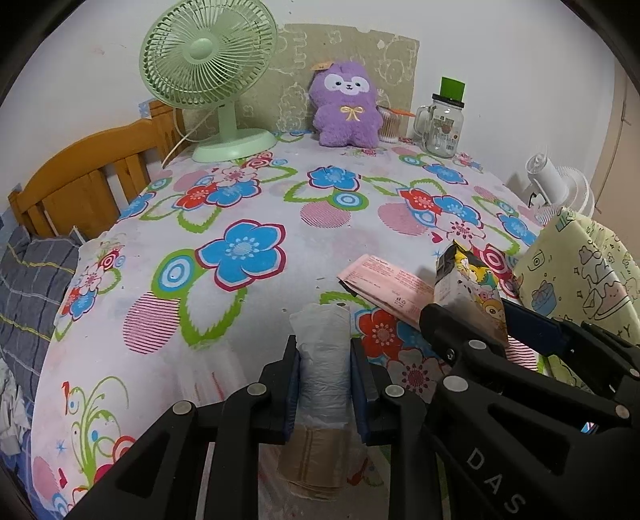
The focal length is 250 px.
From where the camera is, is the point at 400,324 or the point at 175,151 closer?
the point at 400,324

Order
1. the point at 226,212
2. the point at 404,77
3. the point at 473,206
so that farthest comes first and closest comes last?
the point at 404,77 > the point at 473,206 > the point at 226,212

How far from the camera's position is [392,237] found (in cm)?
23.3

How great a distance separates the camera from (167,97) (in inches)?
9.55

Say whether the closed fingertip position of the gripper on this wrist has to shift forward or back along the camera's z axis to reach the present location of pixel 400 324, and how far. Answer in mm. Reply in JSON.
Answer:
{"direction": "forward", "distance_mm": 36}

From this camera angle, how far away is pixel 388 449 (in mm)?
110

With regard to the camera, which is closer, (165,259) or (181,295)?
(181,295)

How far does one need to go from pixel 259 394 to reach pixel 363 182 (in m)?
0.307

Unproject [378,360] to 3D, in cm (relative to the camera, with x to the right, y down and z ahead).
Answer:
(3.6, 5.1, 14.8)

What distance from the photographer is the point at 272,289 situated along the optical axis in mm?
184

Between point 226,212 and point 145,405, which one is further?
point 226,212

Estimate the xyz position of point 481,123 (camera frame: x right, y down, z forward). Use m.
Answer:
(0.458, -0.450, 0.490)

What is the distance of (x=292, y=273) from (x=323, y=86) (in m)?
0.413

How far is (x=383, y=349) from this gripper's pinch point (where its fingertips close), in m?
0.047

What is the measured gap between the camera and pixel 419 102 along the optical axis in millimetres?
463

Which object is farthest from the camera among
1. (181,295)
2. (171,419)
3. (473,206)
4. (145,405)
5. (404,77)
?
(404,77)

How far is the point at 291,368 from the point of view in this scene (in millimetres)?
87

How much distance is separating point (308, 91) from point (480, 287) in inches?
21.63

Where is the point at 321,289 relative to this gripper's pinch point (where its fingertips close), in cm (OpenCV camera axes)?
(-0.1, -2.7, 5.5)

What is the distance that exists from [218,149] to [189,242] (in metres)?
0.249

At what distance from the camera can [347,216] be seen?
0.834ft

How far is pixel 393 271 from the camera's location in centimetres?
19.1

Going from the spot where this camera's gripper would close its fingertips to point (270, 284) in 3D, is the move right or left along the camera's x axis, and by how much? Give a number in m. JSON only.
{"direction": "left", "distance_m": 0.040}

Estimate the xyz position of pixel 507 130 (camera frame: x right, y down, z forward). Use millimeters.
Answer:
(571, -462, 491)

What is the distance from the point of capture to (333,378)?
0.314ft

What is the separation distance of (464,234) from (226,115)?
1.447 feet
